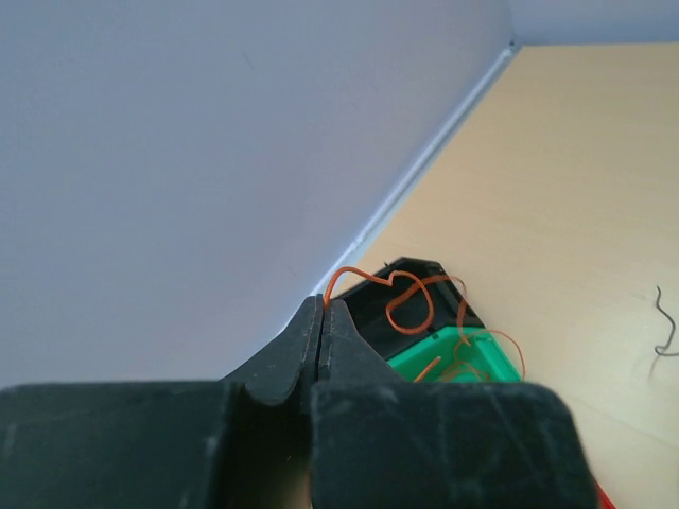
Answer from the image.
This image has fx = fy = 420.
Q1. What distance is the spot at (520, 320) from the camera at (inches)?
A1. Close to 19.9 inches.

Q2. Does the spot at (242, 252) or the spot at (382, 468) sit farther from the camera?
A2. The spot at (242, 252).

Q3. Checking: how far is the spot at (195, 249) from my camera right now (inches)?
A3. Maybe 20.1 inches.

Q4. Which is nearer in depth, the spot at (261, 105) or the spot at (372, 69)?
A4. The spot at (261, 105) is closer.

Q5. Camera-to-spot at (497, 81) range (inches)?
A5. Looks like 31.3 inches.

Q6. Could you work out the distance between the spot at (382, 468) and the spot at (242, 252) (inches)?
A6. Looks like 21.6 inches.

Q7. How distant is the spot at (372, 69) from the spot at (261, 105) (inches)?
A7. 8.0 inches

